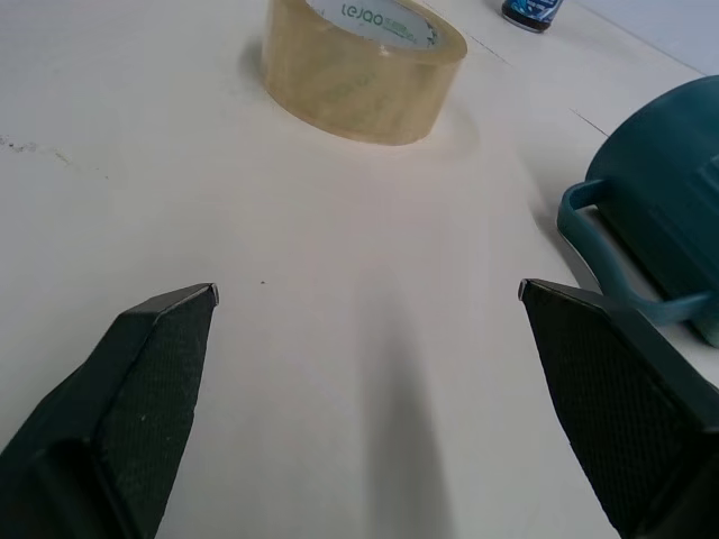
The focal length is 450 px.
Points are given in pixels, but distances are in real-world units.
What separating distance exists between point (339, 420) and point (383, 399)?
0.016 metres

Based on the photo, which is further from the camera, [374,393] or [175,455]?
[374,393]

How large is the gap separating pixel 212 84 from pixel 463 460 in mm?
222

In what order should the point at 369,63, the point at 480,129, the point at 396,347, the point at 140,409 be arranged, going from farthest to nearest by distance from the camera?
the point at 480,129 > the point at 369,63 > the point at 396,347 > the point at 140,409

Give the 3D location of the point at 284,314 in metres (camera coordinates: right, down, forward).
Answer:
(-0.023, 0.015, 0.148)

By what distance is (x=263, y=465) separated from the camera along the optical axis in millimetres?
111

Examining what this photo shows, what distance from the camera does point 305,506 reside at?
10.9 centimetres

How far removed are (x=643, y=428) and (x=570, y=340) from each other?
2.1 centimetres

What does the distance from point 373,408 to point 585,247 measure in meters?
0.141

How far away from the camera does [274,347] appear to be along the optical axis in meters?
0.138

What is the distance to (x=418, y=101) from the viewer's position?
231 millimetres

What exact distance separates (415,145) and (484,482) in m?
0.186

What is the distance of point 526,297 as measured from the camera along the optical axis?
0.101 meters

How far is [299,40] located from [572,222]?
15.9 cm

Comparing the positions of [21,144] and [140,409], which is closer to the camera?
[140,409]

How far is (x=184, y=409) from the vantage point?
0.080 meters

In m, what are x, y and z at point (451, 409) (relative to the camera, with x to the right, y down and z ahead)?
(0.030, 0.044, 0.140)

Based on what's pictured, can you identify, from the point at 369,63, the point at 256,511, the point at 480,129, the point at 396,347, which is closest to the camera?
the point at 256,511

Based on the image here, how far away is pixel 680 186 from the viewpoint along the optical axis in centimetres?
18.8

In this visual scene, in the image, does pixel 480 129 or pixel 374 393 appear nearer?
pixel 374 393

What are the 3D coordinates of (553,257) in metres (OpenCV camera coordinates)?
(0.096, -0.005, 0.215)

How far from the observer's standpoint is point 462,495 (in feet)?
0.399

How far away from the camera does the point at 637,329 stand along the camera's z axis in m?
0.069
